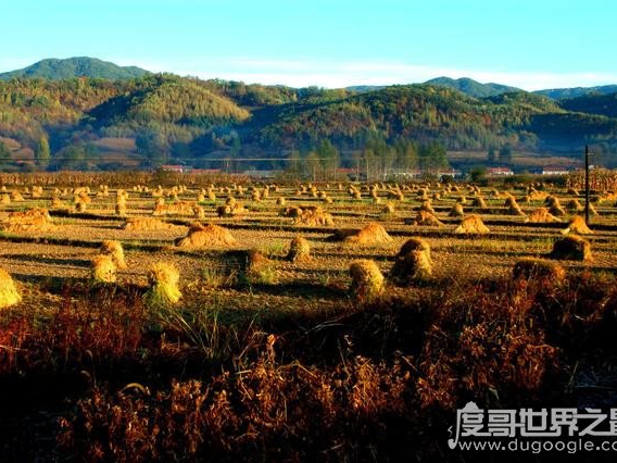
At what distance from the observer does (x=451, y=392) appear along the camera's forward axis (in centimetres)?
638

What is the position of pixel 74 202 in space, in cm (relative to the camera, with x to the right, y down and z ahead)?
(-1246, -153, 4067)

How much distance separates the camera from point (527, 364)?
23.1 feet

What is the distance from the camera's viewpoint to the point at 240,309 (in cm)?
1082

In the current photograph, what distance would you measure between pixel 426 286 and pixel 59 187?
58.4 metres

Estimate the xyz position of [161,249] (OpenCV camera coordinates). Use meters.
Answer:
(-3.56, 0.43, 18.51)

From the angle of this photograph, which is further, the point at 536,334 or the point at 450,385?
the point at 536,334

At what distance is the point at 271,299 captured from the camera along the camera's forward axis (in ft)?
38.2

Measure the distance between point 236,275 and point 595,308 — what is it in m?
6.77

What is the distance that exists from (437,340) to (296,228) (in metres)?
17.2

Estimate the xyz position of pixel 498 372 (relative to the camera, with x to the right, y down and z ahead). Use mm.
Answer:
(1678, 1246, 6809)

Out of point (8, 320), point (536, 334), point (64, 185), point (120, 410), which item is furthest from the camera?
point (64, 185)

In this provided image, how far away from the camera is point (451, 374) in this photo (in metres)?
6.66

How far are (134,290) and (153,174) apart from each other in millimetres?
68899

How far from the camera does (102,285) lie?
12408 millimetres

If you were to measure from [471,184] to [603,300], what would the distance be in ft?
208

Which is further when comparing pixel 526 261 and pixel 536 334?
pixel 526 261

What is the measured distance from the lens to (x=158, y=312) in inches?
401

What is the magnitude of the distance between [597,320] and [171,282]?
238 inches

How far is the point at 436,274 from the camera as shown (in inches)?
530

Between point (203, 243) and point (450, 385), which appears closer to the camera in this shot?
point (450, 385)

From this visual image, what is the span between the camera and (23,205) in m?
39.1

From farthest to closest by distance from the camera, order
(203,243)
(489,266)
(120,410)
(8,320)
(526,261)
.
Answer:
(203,243) → (489,266) → (526,261) → (8,320) → (120,410)
